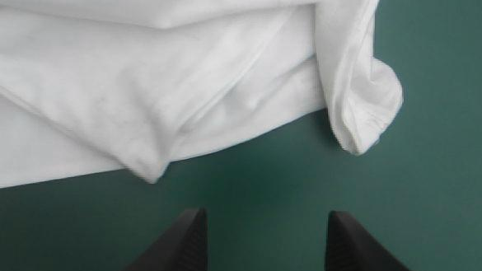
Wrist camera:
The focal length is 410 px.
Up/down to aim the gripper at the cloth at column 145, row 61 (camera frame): up
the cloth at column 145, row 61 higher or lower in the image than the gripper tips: higher
